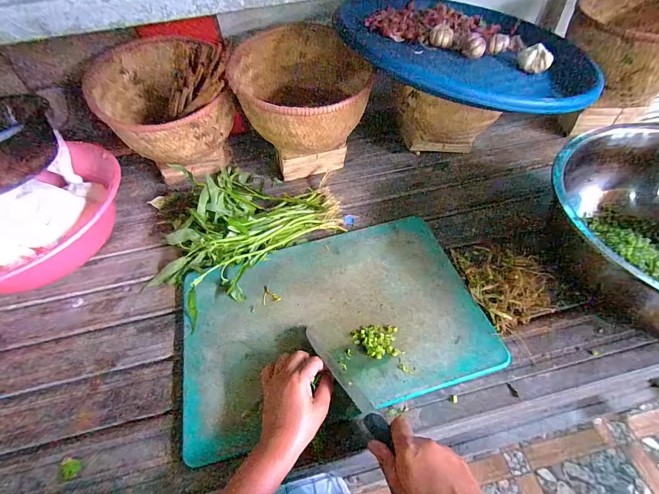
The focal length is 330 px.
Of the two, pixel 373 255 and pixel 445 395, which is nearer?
pixel 445 395

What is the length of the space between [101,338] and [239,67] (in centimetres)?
54.9

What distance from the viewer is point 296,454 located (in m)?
0.37

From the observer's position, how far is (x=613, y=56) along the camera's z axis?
1.990ft

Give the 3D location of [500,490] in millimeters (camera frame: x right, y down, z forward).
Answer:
(581, 827, 1118)

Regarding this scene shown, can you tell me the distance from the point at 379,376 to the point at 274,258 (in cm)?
26.6

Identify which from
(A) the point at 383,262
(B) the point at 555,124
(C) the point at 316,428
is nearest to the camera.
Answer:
(C) the point at 316,428

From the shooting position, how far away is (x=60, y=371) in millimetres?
488

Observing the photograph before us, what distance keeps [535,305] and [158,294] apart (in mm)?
609

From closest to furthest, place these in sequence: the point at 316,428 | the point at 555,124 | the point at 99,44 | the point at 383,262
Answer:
1. the point at 316,428
2. the point at 383,262
3. the point at 99,44
4. the point at 555,124

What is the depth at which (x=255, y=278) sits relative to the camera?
557 millimetres

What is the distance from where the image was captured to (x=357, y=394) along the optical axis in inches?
16.76

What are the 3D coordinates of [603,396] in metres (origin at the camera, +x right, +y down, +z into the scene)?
(0.846, 0.463, 1.015)

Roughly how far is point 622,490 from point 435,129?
135.9 cm

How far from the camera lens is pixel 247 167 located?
769 mm

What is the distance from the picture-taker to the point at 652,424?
3.862ft

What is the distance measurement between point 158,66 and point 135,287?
50.0 cm

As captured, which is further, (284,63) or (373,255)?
(284,63)

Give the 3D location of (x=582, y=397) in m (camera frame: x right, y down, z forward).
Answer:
(0.782, 0.464, 1.015)

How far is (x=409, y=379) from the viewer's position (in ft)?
1.45

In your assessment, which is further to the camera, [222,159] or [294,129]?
[222,159]

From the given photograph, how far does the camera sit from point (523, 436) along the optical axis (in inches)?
40.74

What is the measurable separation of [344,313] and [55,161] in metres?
0.67
